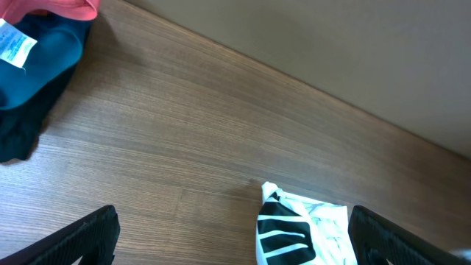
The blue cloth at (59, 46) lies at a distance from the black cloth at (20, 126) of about 12 cm.
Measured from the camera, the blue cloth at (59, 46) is 27 cm away.
